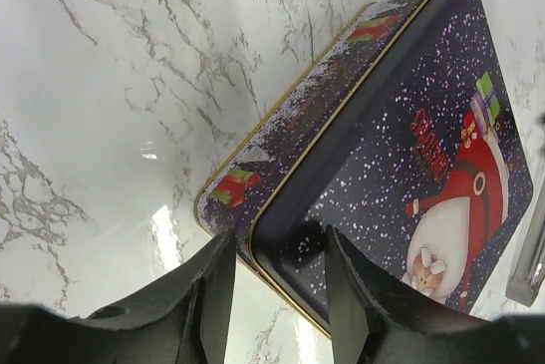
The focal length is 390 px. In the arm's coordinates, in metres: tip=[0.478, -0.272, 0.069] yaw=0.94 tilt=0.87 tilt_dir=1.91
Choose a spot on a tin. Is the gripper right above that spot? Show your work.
Tin: pixel (425, 147)
Where the gripper would land: (277, 236)
Error right in the picture: about 0.078 m
Error up in the picture: about 0.030 m
Picture right, in the arm's axes = (cos(yaw), sin(yaw)) = (cos(0.94), sin(0.94)) = (0.590, 0.808)
Picture up, in the arm's axes = (-sin(yaw), cos(yaw)) = (-0.808, 0.590)
Move = error right * picture right + error up * picture up = 0.078 * (0.590, 0.808) + 0.030 * (-0.808, 0.590) = (0.022, 0.081) m
Target = tip + move = (0.478, -0.272) + (0.022, 0.081) = (0.500, -0.191) m
Length of the move = sqrt(0.022^2 + 0.081^2) = 0.084 m
Lined up (within 0.02 m)? 0.084 >= 0.02, so no
